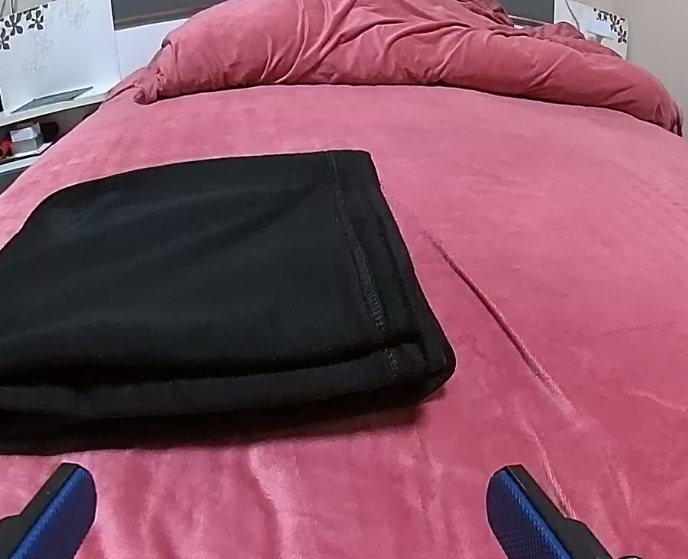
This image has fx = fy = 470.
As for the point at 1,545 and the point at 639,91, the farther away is the point at 639,91.
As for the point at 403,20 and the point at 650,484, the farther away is the point at 403,20.
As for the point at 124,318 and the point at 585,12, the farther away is the point at 585,12.
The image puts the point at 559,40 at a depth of 1313 millimetres.
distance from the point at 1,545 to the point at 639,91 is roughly 1668 millimetres
